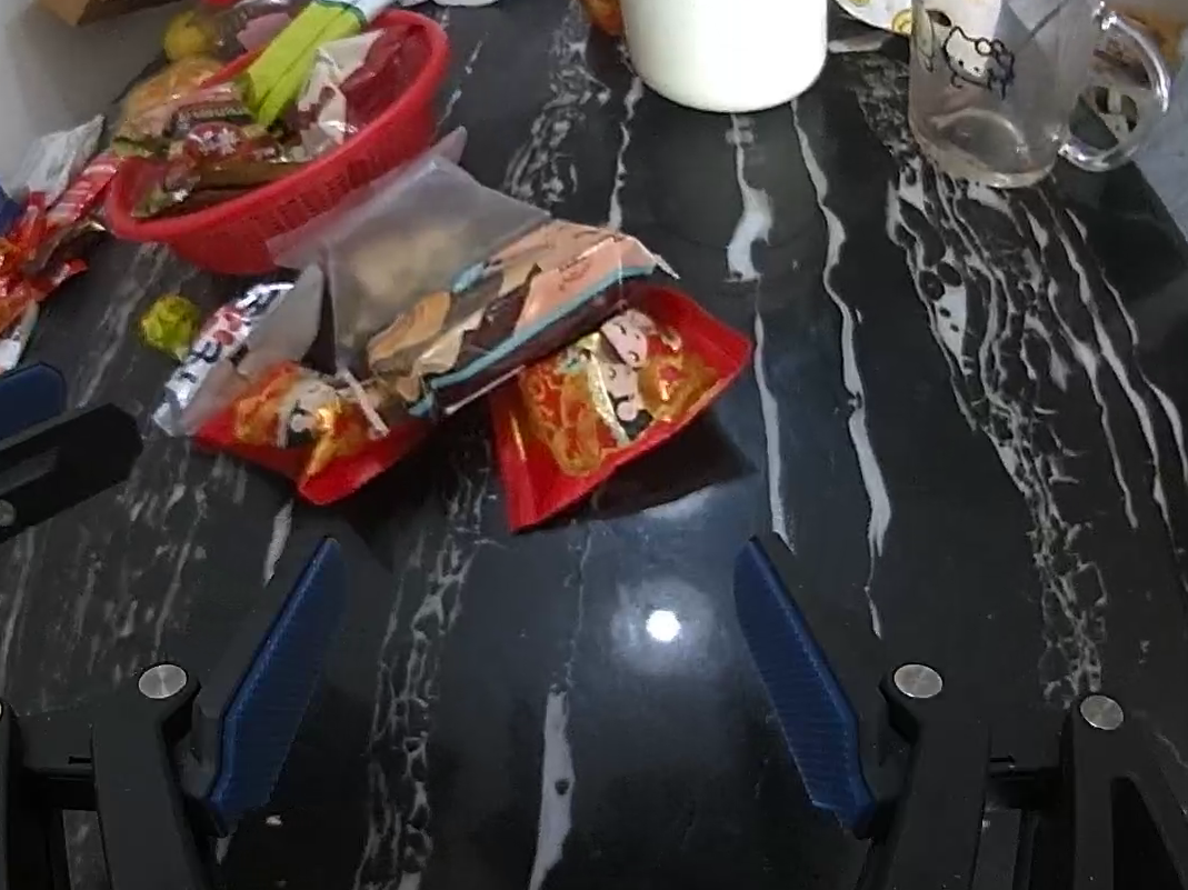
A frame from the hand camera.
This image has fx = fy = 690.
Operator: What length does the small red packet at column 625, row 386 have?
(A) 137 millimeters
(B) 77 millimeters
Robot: B
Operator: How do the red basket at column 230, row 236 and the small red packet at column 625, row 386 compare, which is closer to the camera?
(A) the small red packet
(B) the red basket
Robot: A
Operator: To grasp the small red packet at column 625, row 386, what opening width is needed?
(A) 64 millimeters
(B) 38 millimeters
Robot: B
